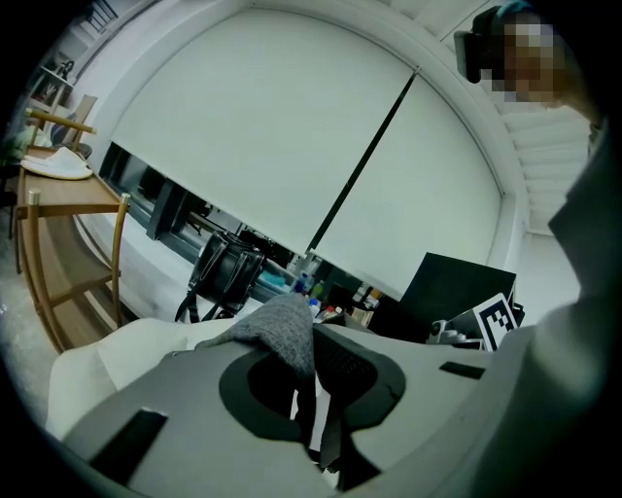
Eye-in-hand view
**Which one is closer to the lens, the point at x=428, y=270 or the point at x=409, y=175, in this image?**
point at x=428, y=270

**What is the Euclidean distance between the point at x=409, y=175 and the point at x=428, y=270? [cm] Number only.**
56.9

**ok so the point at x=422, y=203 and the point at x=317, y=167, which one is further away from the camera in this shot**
point at x=422, y=203

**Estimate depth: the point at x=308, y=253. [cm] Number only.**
68.4

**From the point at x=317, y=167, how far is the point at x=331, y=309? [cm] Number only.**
67.1

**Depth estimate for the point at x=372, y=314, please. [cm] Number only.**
80.1

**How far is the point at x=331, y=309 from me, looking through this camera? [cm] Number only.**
67.0

